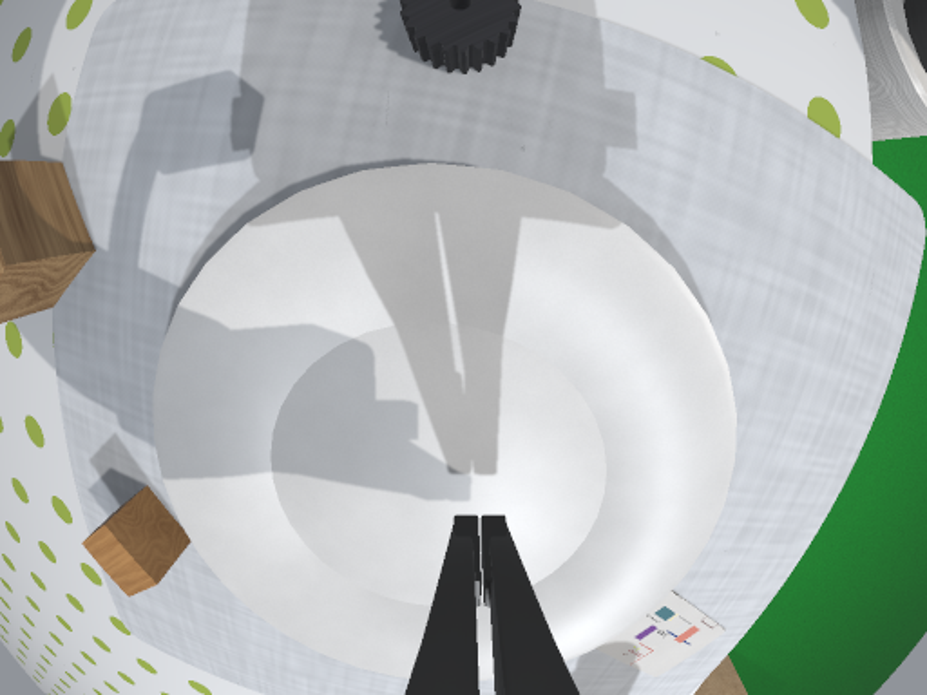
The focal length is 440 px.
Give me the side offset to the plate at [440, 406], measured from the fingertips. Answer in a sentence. I need to move sideways to line up with the plate, and the move is 1.3 cm to the left.
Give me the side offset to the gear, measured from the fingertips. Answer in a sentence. I need to move sideways to line up with the gear, and the move is 0.6 cm to the left.
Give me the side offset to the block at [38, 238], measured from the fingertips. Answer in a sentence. I need to move sideways to line up with the block at [38, 238], and the move is 16.9 cm to the left.
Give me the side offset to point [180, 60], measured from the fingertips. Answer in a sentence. I need to move sideways to line up with point [180, 60], and the move is 11.5 cm to the left.
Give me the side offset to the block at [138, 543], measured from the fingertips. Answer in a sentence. I need to move sideways to line up with the block at [138, 543], and the move is 15.3 cm to the left.
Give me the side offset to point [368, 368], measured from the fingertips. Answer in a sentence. I need to move sideways to line up with point [368, 368], and the move is 3.7 cm to the left.
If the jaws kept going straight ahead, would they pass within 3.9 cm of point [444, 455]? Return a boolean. true
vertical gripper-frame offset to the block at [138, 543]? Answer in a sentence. The TCP, moving up or down in the tool frame to center on the block at [138, 543], needs to go 2.9 cm down.
